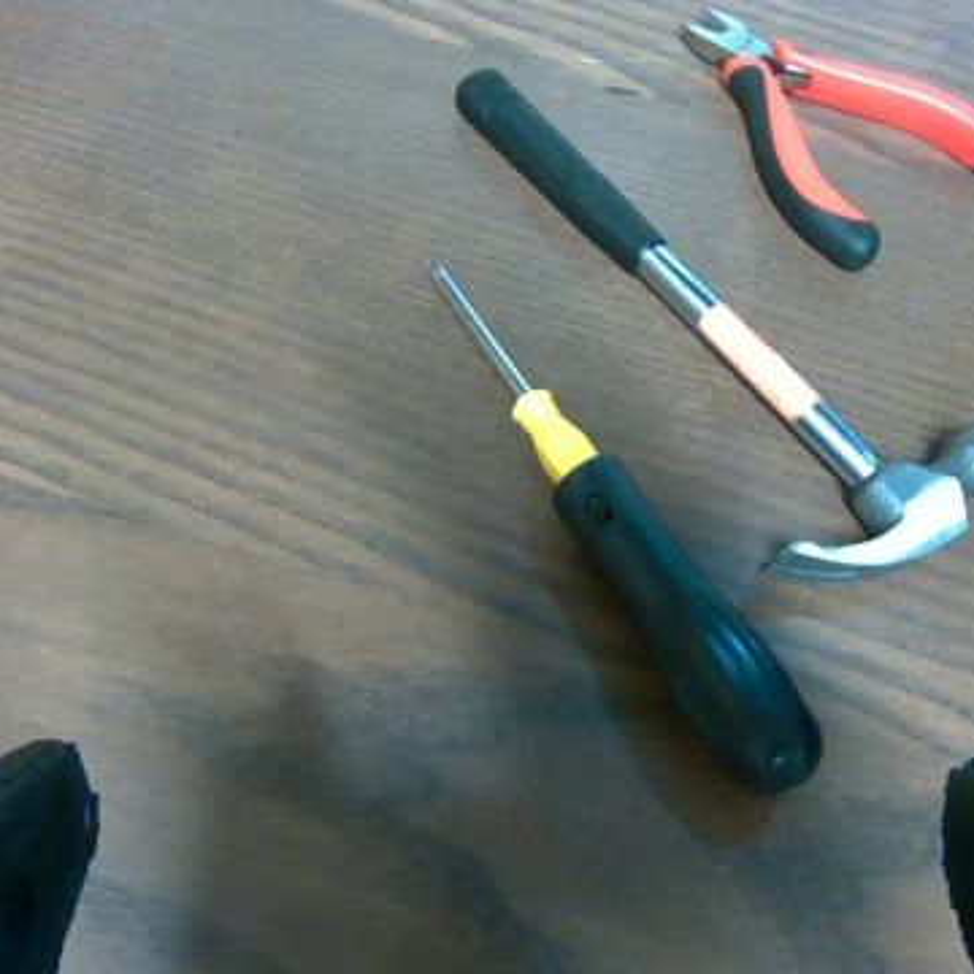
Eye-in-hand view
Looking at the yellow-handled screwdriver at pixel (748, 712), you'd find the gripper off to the left in this shot.
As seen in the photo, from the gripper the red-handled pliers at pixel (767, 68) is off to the right.
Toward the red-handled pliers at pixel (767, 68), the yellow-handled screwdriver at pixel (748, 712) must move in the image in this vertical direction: up.
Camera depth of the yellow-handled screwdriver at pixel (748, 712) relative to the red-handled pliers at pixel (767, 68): closer.
